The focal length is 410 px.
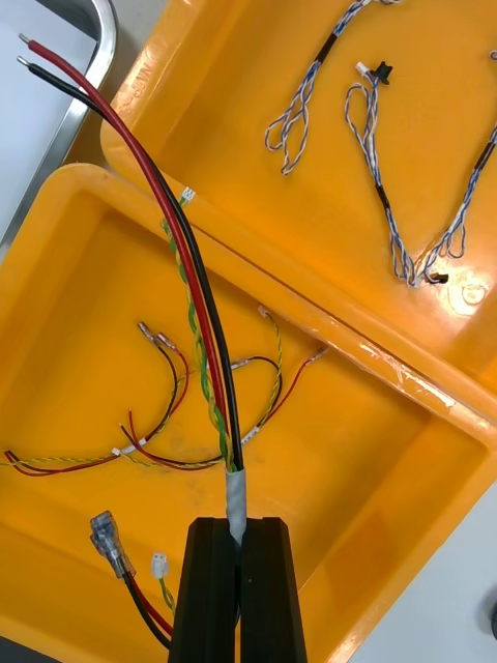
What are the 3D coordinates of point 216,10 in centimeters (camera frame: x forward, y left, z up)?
(23.0, 1.3, 18.2)

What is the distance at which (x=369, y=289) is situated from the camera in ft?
1.023

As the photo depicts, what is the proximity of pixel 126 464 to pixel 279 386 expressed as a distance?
0.137 m

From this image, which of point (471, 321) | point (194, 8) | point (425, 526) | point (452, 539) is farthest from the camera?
point (452, 539)

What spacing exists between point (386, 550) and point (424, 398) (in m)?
0.131

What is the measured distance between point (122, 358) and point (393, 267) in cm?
21.6

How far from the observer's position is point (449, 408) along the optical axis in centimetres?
26.7

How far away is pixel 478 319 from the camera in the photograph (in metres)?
0.323

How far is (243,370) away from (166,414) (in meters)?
0.069

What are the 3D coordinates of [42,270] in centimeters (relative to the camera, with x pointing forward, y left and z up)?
(24.5, 11.8, 3.6)

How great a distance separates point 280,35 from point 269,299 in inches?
7.15

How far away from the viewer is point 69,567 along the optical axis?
338 mm

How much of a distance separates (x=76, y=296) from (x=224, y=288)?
109mm

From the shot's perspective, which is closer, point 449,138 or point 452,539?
point 449,138

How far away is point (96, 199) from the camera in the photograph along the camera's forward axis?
0.229 meters

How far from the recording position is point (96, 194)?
0.225 m

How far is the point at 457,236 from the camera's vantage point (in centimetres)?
30.7

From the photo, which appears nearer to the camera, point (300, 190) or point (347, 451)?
point (300, 190)

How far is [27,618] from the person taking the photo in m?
0.286

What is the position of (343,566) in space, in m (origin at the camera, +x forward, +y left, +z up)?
(0.336, -0.086, -0.195)

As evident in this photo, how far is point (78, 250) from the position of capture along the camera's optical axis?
286mm

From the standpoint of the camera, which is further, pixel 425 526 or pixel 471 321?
pixel 471 321

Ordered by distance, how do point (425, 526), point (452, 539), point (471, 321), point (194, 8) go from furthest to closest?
point (452, 539) > point (471, 321) > point (425, 526) > point (194, 8)
